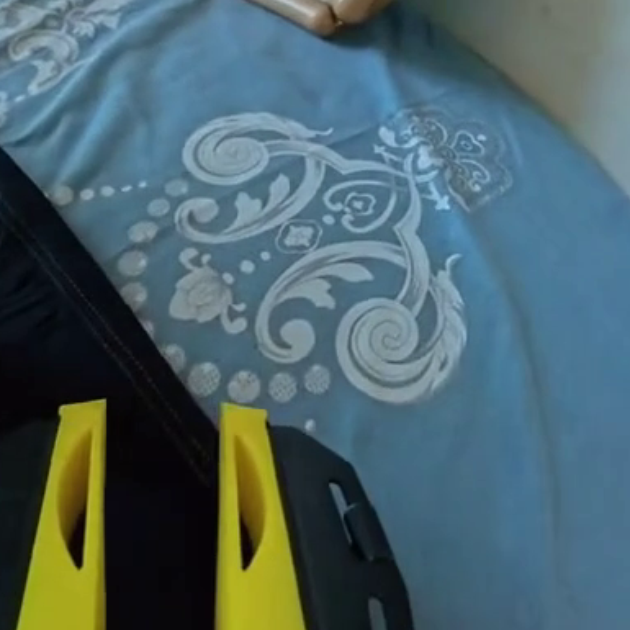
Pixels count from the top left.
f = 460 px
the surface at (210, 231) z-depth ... 0.410 m
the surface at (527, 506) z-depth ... 0.350 m
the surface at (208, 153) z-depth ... 0.461 m
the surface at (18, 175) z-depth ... 0.370 m
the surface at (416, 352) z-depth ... 0.392 m
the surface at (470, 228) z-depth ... 0.478 m
